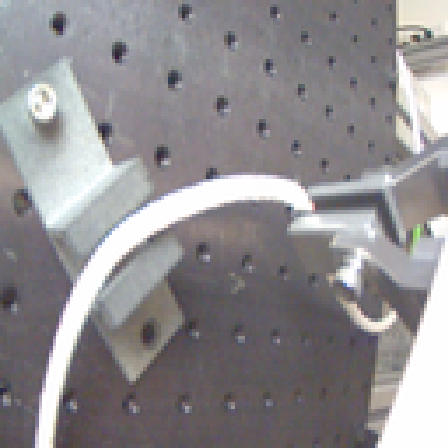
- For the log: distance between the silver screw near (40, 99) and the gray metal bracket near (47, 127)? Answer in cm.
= 0.8
